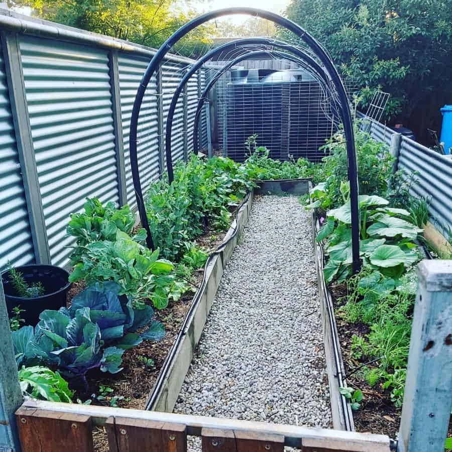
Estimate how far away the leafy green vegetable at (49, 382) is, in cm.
165.8
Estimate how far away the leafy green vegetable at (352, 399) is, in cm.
205.3
